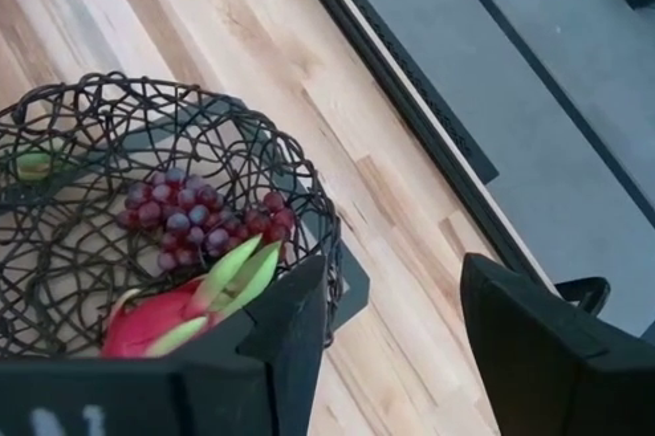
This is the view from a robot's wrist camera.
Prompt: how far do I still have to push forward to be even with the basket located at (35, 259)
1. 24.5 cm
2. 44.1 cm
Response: 1

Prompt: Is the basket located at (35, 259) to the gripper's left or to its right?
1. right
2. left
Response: 2

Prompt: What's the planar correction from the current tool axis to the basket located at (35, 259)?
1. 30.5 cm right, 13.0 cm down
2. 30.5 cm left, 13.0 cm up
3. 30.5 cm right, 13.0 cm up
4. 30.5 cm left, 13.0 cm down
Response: 4

